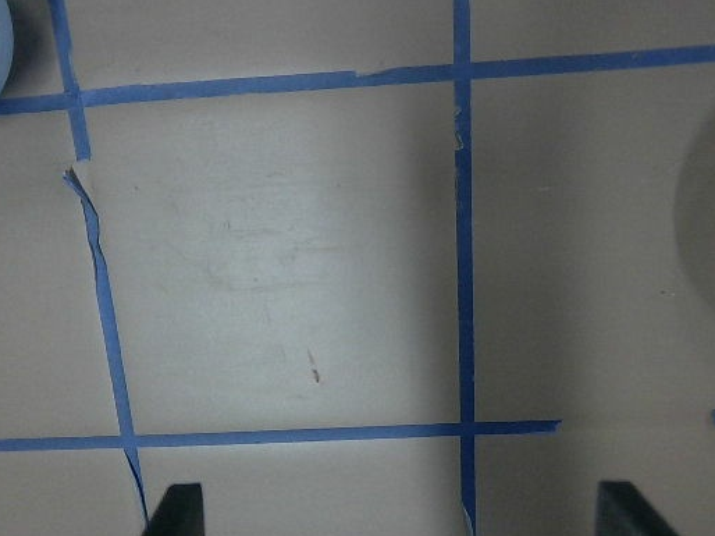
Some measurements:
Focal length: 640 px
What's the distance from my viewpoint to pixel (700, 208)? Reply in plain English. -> Its depth is about 41.0 cm.
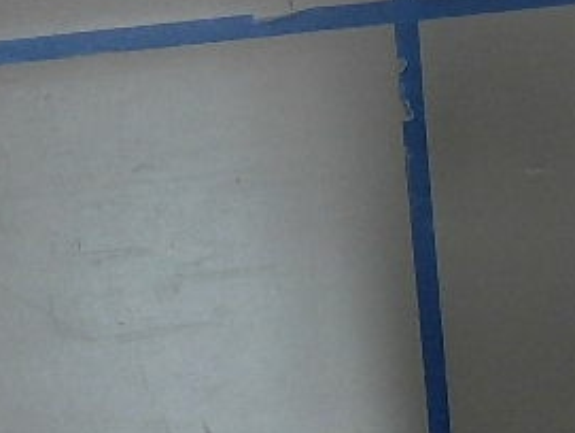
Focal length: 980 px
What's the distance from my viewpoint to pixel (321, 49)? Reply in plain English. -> Its depth is about 42.3 cm.
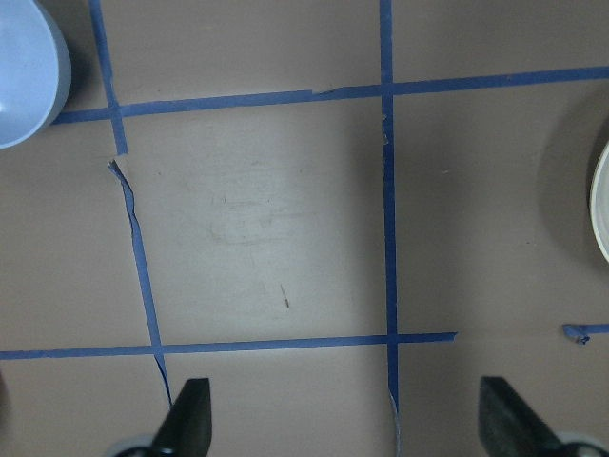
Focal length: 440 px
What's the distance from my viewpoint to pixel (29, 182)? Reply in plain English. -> Its depth is about 41.7 cm.
